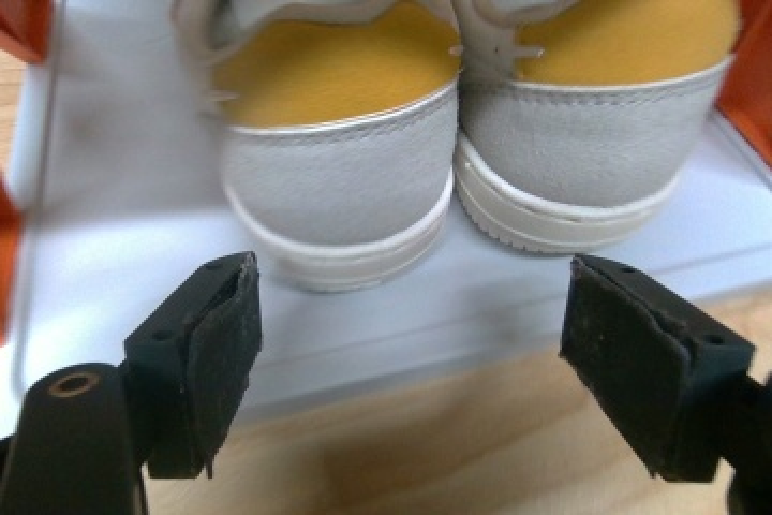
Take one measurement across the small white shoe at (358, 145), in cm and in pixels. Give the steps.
Actual size ≈ 5.2 cm
Edges: (219, 145), (453, 145)
Size in the image = 453 − 219 = 234 px
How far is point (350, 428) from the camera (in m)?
0.118
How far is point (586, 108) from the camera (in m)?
0.095
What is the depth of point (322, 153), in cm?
9.3
